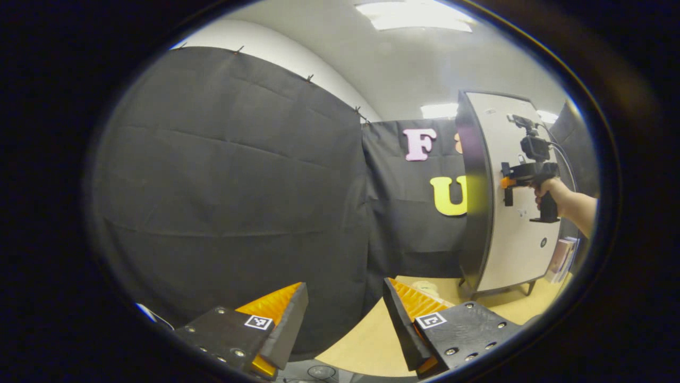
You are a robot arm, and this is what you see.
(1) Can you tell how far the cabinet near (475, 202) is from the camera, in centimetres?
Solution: 56.6 cm.
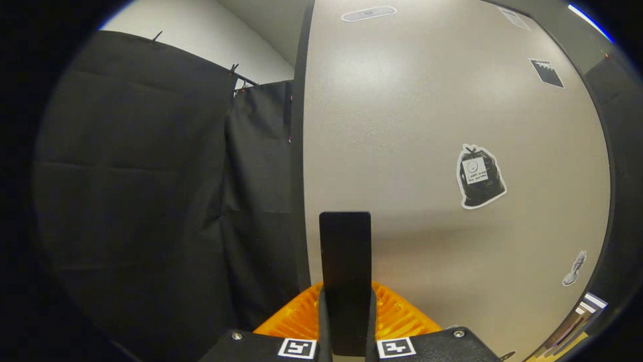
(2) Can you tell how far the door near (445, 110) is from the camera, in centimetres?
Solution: 13.6 cm.
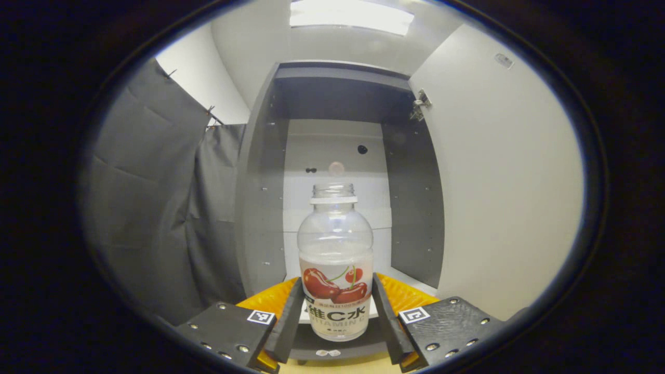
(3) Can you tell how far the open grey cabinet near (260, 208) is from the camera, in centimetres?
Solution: 30.4 cm.
